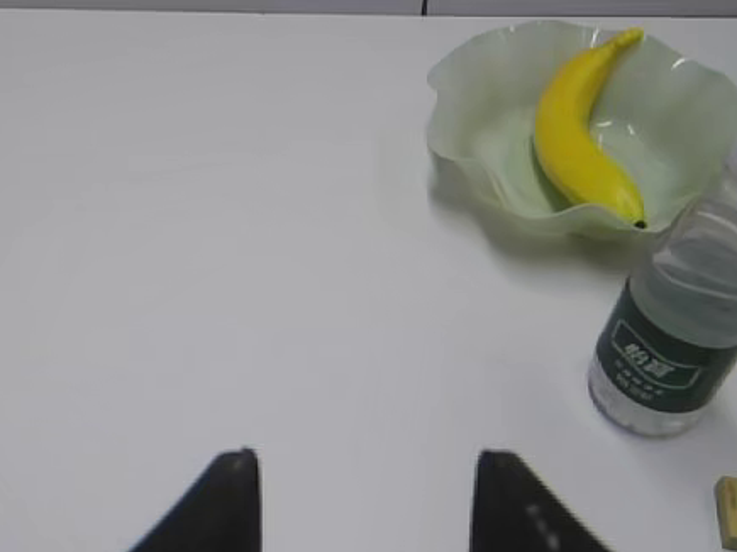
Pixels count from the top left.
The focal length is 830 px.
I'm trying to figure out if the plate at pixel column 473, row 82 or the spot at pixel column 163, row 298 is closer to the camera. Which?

The spot at pixel column 163, row 298 is closer to the camera.

